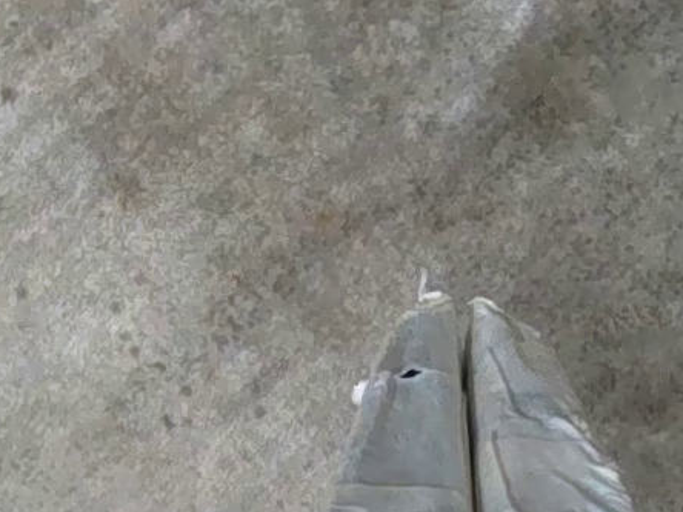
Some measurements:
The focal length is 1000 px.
At what distance from the camera does the spot at 480,212 appear? No need to be exact. -> Roughly 57 cm.
Report the depth value at the spot at 486,77. No need to be exact. -> Roughly 57 cm.
Camera distance of the spot at 122,489? No need to be exact. -> Roughly 56 cm.
What's the depth of the spot at 179,159 in this frame? No need to be exact. -> Roughly 58 cm.
